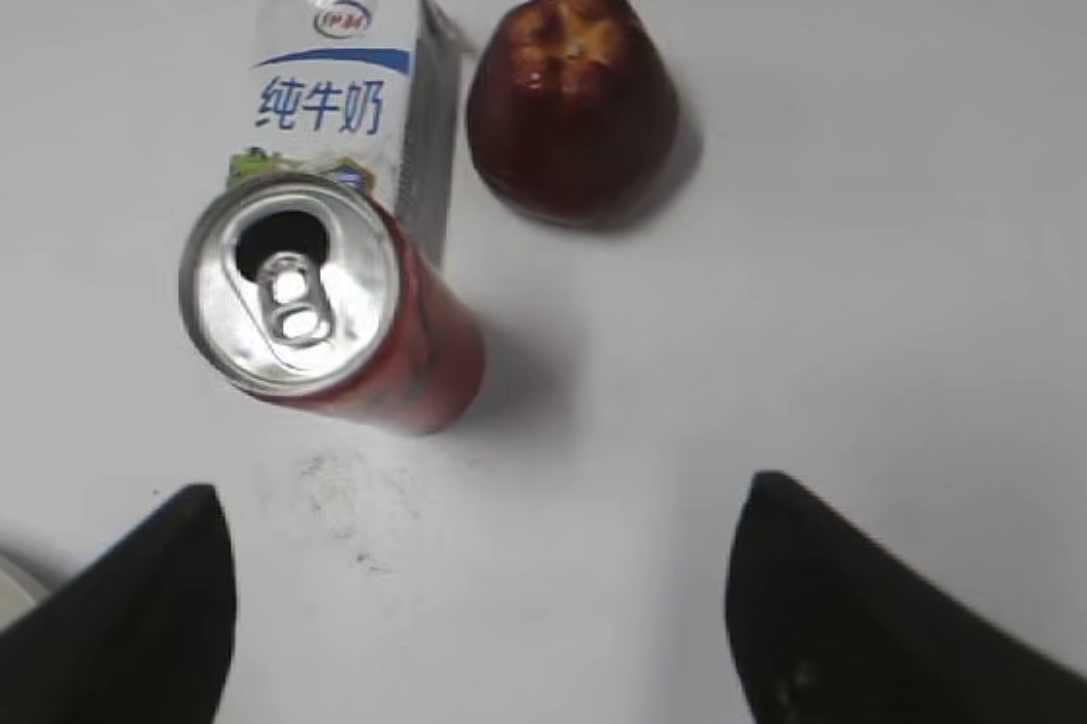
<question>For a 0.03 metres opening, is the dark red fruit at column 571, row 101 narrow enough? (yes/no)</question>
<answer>no</answer>
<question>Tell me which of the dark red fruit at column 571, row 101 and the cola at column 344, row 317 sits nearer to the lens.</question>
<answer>the cola</answer>
